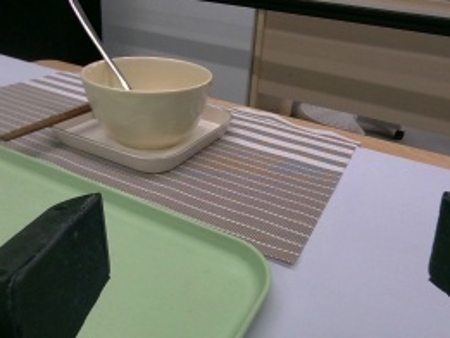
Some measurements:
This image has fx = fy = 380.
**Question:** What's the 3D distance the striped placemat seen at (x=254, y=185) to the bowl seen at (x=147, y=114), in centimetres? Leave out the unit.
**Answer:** 10.9

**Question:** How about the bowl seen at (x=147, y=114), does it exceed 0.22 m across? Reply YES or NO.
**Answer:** NO

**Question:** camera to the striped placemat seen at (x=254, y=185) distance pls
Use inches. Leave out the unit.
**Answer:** 12.8

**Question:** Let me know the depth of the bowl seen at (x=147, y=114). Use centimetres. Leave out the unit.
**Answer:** 31.9

